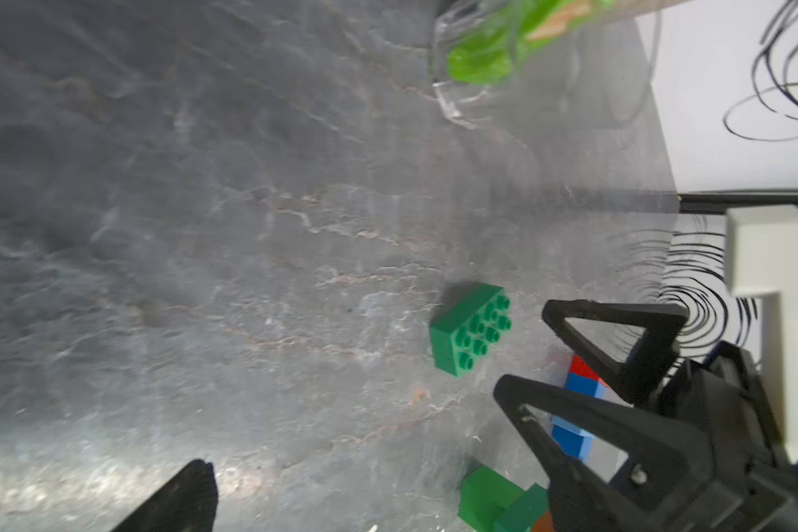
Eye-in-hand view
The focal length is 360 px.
Which way must you shift to be aligned with the green square brick near (472, 326): left or right? Right.
How far to go forward till I'm level with the green square brick near (472, 326)? About 13.3 cm.
